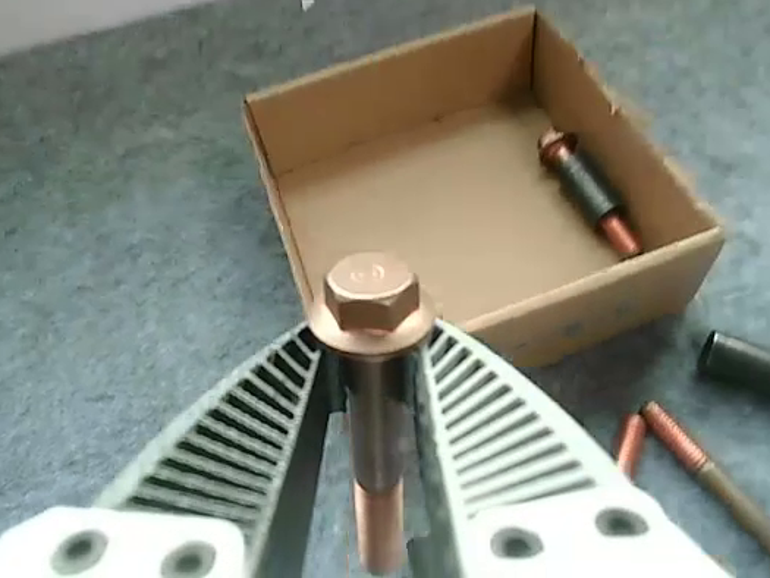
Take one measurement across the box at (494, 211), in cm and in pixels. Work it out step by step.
Actual size ≈ 16.0 cm
Endpoints: (438, 36), (543, 363)
Size in pixels = √((543 − 438)² + (363 − 36)²) = 343 px
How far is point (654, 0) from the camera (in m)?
0.396
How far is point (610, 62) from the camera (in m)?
0.371
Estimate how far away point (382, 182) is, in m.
0.337
